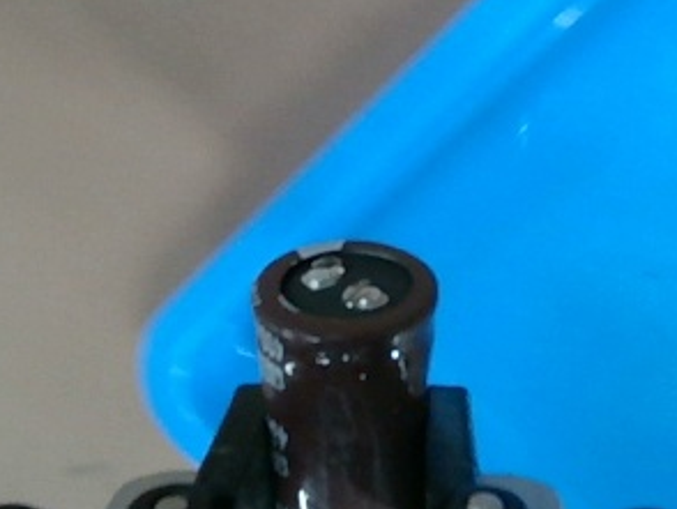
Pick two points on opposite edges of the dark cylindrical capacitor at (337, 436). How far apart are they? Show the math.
Physical span ≈ 2.4 cm
Opposite edges: (272, 436), (422, 436)
Span in the image = 422 - 272 = 150 px
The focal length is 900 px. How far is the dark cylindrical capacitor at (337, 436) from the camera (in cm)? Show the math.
Distance = focal length * physical span / span in the image = 900 * 2.4 / 150 = 14.4 cm
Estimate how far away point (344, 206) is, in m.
0.26
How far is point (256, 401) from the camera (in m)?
0.15
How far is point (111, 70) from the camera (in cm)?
29.2
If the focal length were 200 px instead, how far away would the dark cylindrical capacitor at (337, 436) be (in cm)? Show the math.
Distance = focal length * physical span / span in the image = 200 * 2.4 / 150 = 3.2 cm
